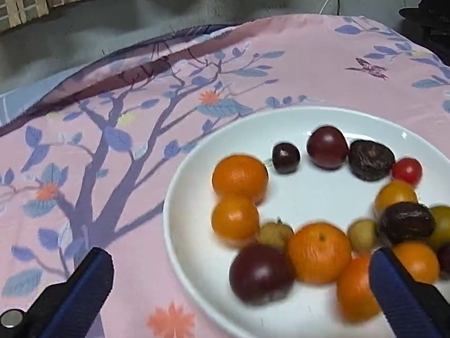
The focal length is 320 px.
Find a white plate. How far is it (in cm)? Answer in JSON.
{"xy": [301, 327], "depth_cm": 18.6}
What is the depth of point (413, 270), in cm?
17.7
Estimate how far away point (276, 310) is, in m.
0.20
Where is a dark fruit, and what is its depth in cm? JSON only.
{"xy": [260, 271], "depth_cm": 18.4}
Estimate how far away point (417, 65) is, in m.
0.46
